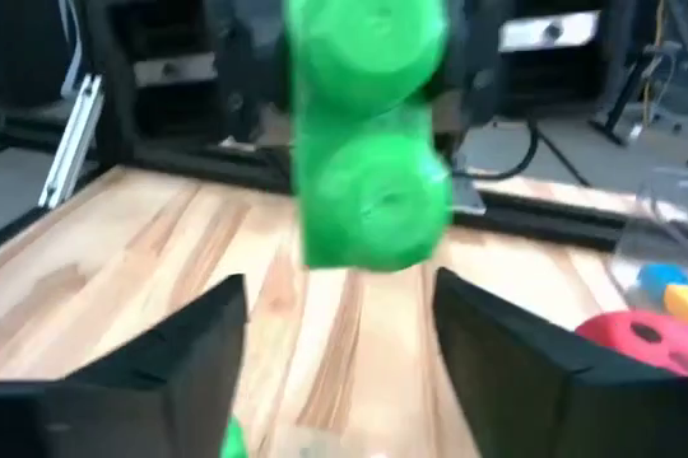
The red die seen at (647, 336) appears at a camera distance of nine inches.
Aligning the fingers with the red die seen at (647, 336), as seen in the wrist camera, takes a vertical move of three inches down.
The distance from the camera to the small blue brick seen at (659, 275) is fourteen inches.
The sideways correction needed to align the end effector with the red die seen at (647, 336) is seven inches right.
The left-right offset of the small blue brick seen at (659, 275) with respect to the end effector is twelve inches right.
